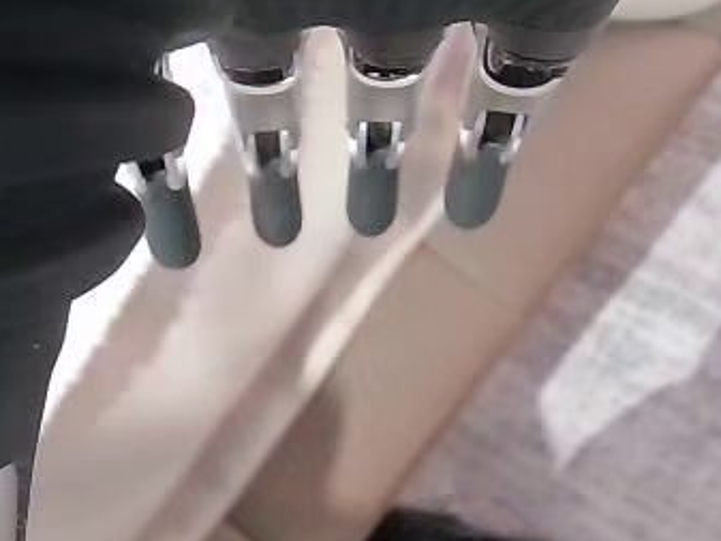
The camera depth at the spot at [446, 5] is 9.4cm.
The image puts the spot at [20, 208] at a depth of 5.5cm.
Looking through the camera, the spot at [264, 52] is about 12.5cm away.
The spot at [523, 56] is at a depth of 11.7cm.
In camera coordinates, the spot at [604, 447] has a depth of 56.0cm.
